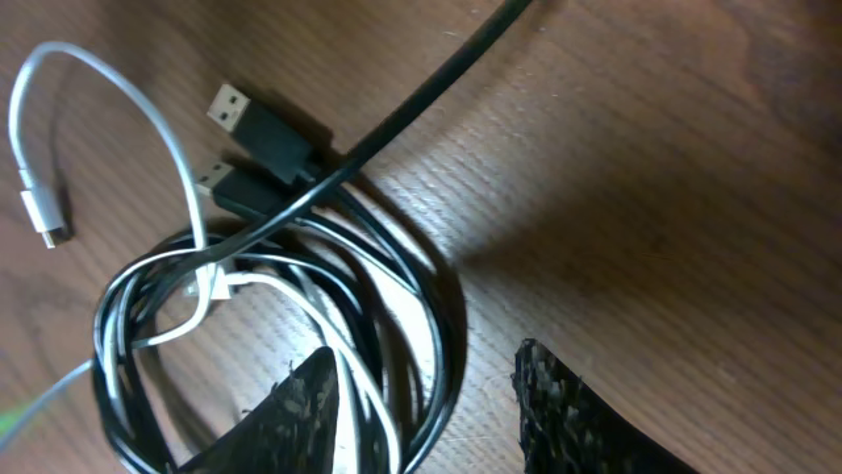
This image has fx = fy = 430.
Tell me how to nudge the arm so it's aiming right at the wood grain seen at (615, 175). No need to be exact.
Right 5 cm, then up 4 cm.
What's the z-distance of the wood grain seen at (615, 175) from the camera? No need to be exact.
~11 cm.
